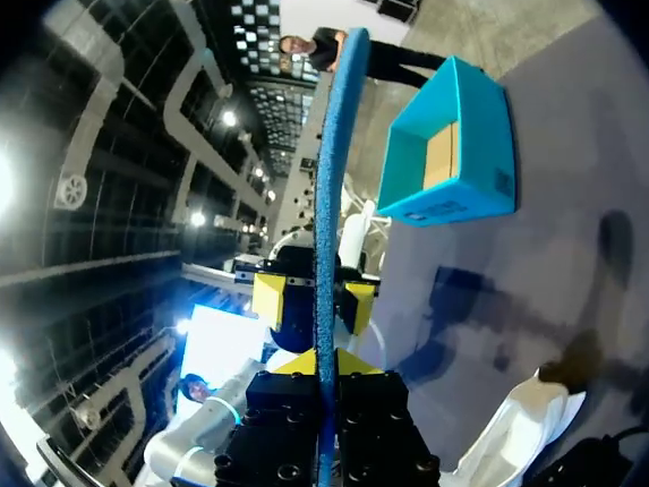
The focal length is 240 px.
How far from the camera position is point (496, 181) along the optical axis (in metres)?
0.303

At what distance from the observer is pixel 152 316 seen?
492.9cm

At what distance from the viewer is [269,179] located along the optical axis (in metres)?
7.525

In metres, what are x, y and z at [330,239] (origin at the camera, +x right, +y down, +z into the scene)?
(0.002, -0.001, 0.074)

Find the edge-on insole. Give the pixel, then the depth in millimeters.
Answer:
(326,211), 73 millimeters

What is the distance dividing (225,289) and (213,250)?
54.50 inches

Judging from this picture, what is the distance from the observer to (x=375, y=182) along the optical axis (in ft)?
12.602

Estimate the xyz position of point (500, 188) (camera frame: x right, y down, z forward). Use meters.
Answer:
(0.283, -0.096, 0.304)

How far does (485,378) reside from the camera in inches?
10.99

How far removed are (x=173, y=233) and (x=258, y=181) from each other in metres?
3.226

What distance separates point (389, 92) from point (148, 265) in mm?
6666

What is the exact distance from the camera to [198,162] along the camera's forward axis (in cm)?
574.0

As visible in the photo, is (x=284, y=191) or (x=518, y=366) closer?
(x=518, y=366)

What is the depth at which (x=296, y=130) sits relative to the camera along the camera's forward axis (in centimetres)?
720.8

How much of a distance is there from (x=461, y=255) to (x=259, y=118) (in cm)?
828.1

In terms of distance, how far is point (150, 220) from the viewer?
15.116 ft

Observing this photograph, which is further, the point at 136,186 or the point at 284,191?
the point at 284,191

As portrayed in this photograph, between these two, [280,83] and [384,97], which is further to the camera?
[280,83]
